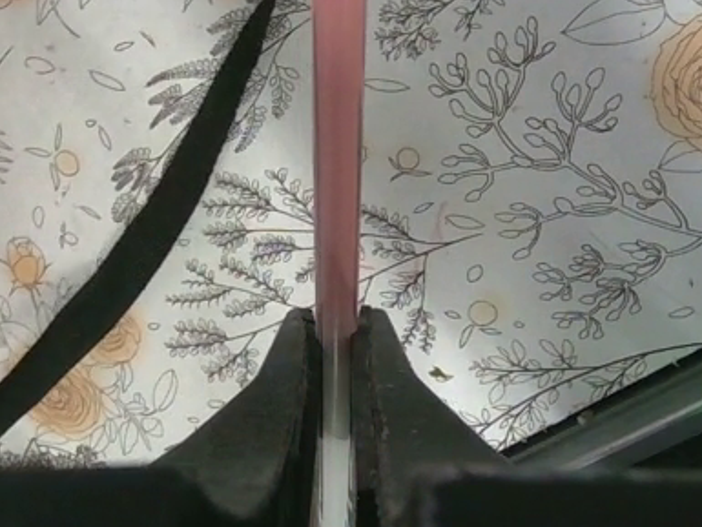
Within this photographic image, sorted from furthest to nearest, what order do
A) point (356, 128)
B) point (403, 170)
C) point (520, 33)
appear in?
point (403, 170)
point (520, 33)
point (356, 128)

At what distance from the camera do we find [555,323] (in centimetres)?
24.6

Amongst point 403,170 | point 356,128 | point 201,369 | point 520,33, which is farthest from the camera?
point 201,369

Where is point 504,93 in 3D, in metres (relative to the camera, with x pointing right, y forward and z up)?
(0.043, 0.221, 0.048)

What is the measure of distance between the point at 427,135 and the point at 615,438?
0.114m

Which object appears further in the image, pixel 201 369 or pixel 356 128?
pixel 201 369

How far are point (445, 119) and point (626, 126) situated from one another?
5.0cm

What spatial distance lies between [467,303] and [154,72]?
12.3 cm

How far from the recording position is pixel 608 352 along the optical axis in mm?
245

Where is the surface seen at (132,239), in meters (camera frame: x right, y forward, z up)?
(-0.076, 0.272, 0.008)

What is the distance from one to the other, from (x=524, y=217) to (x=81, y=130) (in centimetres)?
14.7

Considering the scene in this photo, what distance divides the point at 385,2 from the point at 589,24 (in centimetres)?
5.6

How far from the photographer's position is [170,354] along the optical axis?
0.289m

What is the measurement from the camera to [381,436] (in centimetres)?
8.9

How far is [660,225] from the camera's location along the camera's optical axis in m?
0.225

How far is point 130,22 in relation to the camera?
0.789ft

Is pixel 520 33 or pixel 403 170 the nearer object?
pixel 520 33

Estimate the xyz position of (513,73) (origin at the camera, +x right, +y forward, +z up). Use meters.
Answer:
(0.045, 0.218, 0.053)

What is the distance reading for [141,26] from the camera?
240 mm

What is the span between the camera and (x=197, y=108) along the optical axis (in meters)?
0.247

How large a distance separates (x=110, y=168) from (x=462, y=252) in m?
0.120

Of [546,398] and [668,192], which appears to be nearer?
[668,192]

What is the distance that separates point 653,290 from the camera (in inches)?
9.21
